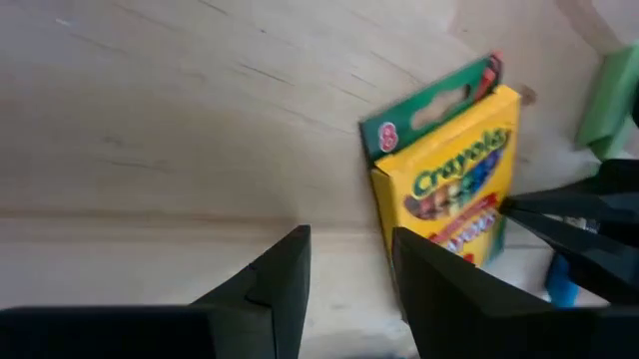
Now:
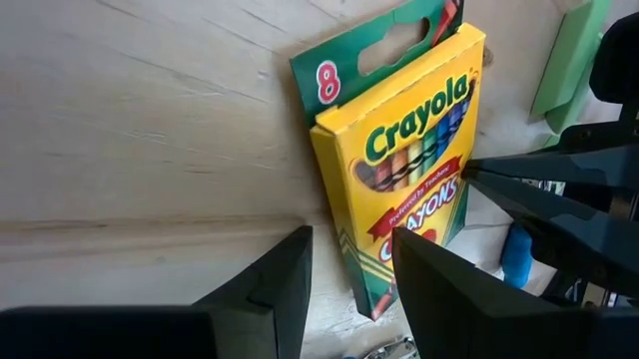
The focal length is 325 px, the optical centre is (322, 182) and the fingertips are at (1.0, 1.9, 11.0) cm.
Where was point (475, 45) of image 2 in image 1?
[510, 104]
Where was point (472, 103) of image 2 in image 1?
[508, 149]
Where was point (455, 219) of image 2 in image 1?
[494, 246]
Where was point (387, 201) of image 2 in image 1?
[430, 228]
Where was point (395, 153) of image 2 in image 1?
[438, 190]
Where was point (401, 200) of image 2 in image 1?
[442, 228]
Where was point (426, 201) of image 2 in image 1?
[466, 230]
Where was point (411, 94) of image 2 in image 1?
[452, 145]
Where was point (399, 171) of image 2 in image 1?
[441, 204]
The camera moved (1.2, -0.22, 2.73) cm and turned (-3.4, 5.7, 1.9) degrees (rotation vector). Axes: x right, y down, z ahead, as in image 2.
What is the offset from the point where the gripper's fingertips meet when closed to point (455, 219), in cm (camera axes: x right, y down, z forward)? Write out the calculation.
In image 1: (494, 246)
Lens distortion: small
Corrected for the turn = (494, 246) rotated by (3.4, -5.7, -1.9) degrees = (455, 219)
Parallax in x = 455 - 455 = 0 px, too small to triangulate
Depth ≈ 15.3 cm
Right of the camera = (x - centre x) * depth / focal length = (455 - 322) * 15.3 / 325 = 6.3 cm
Down from the camera = (y - centre y) * depth / focal length = (219 - 182) * 15.3 / 325 = 1.7 cm
From the fingertips = (right, down, depth) - fingertips = (6.3, 1.7, 15.3) - (1.0, 1.9, 11.0) = (5.3, -0.2, 4.3) cm
Between the fingers? no
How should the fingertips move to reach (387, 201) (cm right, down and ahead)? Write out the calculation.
In image 1: (430, 228)
Lens distortion: small
Corrected for the turn = (430, 228) rotated by (3.4, -5.7, -1.9) degrees = (396, 205)
Parallax in x = 396 - 387 = 9 px, too small to triangulate
Depth ≈ 10.6 cm
Right of the camera = (x - centre x) * depth / focal length = (387 - 322) * 10.6 / 325 = 2.1 cm
Down from the camera = (y - centre y) * depth / focal length = (201 - 182) * 10.6 / 325 = 0.6 cm
From the fingertips = (right, down, depth) - fingertips = (2.1, 0.6, 10.6) - (1.0, 1.9, 11.0) = (1.1, -1.3, -0.4) cm
Between the fingers? maybe
